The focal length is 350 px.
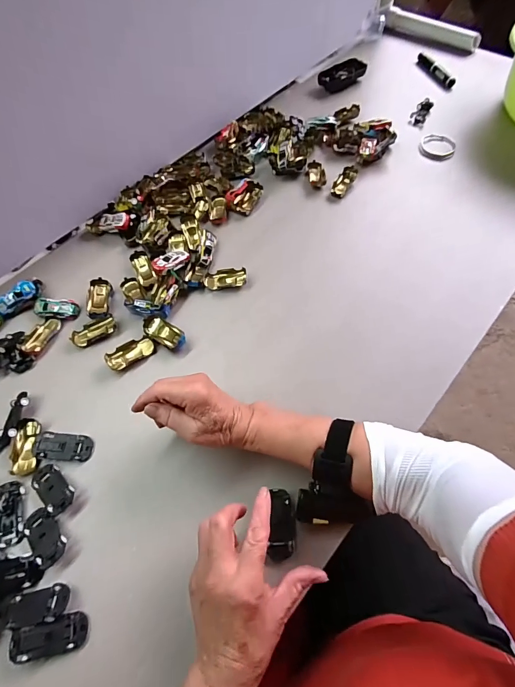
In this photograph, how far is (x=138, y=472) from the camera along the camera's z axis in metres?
0.41

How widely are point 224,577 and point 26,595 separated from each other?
22.0cm

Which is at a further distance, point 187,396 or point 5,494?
point 5,494

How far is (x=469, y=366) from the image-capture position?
3.877ft

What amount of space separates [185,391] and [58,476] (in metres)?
0.20

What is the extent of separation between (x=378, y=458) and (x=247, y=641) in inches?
7.07

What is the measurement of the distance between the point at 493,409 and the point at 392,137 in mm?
940

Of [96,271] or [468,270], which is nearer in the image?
[468,270]

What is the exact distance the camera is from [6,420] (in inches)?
17.19

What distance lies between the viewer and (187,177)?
0.62 meters

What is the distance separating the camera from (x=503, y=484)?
0.888 feet

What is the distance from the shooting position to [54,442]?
1.356ft

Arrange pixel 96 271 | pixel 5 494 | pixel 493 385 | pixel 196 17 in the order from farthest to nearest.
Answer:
pixel 493 385, pixel 196 17, pixel 96 271, pixel 5 494

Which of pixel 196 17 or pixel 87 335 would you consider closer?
pixel 87 335

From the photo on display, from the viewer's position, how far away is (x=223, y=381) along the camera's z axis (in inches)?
18.68

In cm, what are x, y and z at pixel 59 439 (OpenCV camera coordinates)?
(-23.6, 11.4, 41.6)

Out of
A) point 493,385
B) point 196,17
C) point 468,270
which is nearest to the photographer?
point 468,270

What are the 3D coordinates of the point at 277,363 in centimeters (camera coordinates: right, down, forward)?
(2.7, 2.8, 48.7)

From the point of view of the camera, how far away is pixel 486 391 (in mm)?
1157

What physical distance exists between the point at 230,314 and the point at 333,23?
2.526 ft

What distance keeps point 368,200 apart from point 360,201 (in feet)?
0.04

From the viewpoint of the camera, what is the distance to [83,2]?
0.64 metres

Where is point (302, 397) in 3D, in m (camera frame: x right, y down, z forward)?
(0.062, 0.073, 0.475)
